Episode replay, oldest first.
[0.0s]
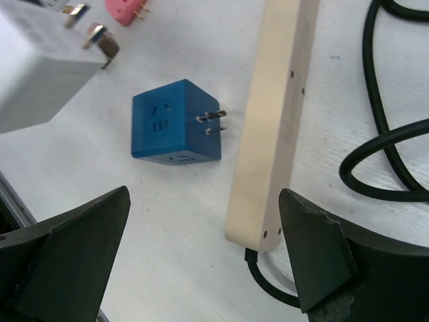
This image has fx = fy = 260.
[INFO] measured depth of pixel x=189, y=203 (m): 0.262
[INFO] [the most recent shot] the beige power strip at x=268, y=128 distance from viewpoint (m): 0.182
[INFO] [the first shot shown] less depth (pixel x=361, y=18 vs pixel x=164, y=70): pixel x=361, y=18
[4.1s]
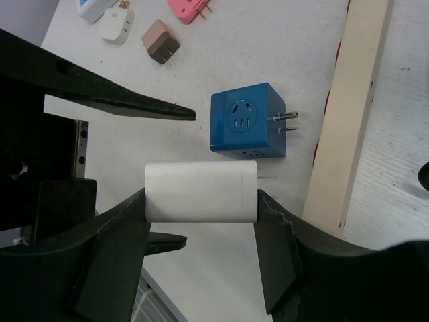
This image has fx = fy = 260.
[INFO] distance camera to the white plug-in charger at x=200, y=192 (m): 0.128
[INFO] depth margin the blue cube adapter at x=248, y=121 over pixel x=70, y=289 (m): 0.176
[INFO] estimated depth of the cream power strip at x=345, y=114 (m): 0.207
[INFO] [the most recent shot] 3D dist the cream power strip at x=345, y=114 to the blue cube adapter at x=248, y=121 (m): 0.080
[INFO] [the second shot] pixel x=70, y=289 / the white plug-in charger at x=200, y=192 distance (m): 0.073
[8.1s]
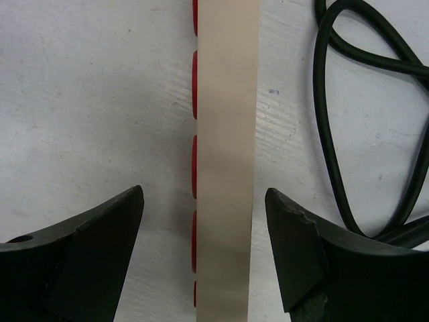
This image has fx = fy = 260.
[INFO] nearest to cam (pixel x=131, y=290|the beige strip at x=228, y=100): beige strip at x=228, y=100
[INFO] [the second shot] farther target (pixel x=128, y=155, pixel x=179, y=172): pixel x=128, y=155
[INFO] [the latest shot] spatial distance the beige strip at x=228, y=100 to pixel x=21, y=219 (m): 0.157
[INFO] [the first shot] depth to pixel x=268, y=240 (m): 0.185
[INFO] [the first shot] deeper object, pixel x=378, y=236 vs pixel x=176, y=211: pixel x=176, y=211
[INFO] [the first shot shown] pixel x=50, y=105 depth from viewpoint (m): 0.135
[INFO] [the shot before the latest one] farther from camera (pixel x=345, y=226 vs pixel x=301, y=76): pixel x=301, y=76
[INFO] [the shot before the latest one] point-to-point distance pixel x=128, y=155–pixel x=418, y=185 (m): 0.354
